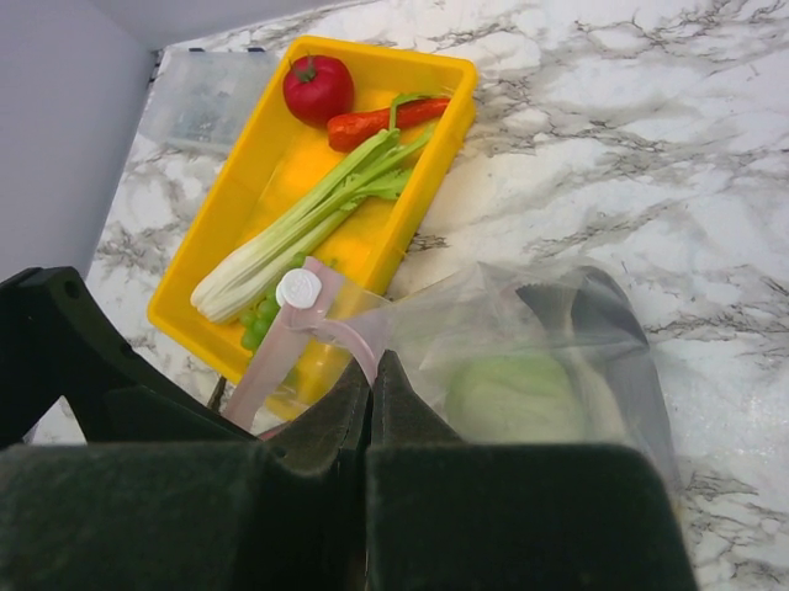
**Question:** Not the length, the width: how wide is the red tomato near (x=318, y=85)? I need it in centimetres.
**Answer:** 7.7 centimetres.

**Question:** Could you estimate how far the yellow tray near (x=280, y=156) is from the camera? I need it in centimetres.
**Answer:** 59.3 centimetres.

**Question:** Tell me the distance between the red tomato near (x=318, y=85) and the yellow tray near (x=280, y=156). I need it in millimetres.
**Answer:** 108 millimetres.

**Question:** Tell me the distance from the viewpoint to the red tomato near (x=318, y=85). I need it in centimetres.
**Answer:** 52.2 centimetres.

